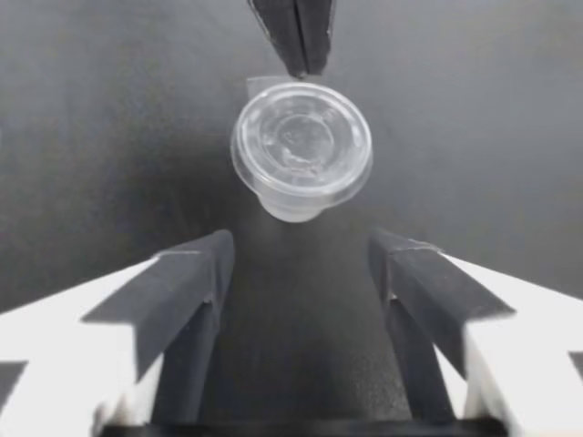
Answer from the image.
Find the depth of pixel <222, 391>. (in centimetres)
17.4 centimetres
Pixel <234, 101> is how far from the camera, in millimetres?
223 millimetres
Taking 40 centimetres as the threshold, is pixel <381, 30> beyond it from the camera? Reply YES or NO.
NO
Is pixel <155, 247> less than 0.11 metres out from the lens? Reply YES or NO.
NO
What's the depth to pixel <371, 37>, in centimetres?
24.7 centimetres
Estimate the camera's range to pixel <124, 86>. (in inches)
8.7 inches
